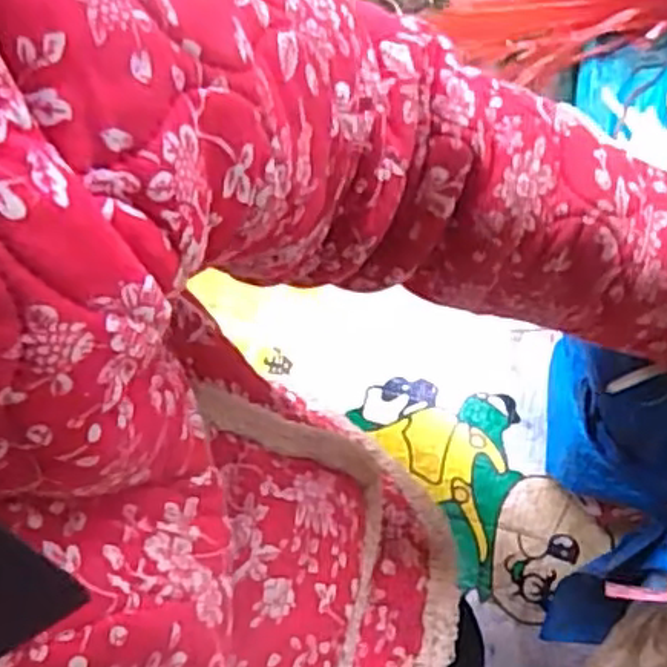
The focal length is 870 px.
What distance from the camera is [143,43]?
0.200 metres

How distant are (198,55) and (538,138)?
0.626ft

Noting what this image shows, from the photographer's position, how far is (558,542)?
1.769ft

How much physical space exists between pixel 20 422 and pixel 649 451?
354mm

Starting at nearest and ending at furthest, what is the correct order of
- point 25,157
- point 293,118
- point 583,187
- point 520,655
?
1. point 25,157
2. point 293,118
3. point 583,187
4. point 520,655

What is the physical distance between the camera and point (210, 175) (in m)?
0.219

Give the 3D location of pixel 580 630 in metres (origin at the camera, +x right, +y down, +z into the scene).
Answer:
(0.137, 0.165, 0.460)

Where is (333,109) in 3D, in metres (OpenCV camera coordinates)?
(0.001, -0.070, 0.281)

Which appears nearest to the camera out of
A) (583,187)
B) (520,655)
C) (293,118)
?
(293,118)

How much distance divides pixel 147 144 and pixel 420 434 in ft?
1.377

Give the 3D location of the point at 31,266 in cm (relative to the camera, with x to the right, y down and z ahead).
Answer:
(-5.8, -1.2, 18.1)

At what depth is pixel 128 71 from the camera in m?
0.197

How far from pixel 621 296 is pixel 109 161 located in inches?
9.89

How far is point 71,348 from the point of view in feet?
0.624

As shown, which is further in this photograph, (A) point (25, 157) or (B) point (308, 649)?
(B) point (308, 649)

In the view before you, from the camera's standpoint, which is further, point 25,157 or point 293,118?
point 293,118

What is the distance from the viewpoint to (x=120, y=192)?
0.656 feet

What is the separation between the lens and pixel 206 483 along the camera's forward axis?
0.300m

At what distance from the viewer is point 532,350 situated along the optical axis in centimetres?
63.1

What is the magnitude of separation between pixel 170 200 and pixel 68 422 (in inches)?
2.13

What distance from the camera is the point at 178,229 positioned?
0.689 ft

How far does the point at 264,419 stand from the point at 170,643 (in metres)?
0.173

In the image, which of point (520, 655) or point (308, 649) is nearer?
point (308, 649)
